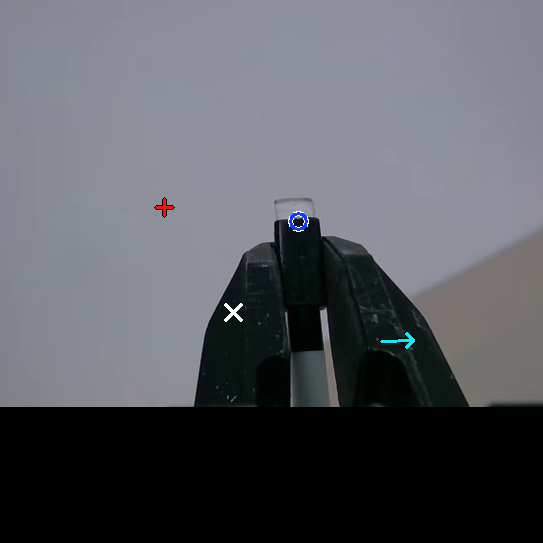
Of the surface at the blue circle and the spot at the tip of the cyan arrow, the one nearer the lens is the spot at the tip of the cyan arrow.
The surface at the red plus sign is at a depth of 58.0 centimetres.
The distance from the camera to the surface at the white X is 6.9 centimetres.
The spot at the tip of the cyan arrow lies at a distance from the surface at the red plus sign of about 55.1 centimetres.
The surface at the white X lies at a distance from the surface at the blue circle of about 3.7 centimetres.
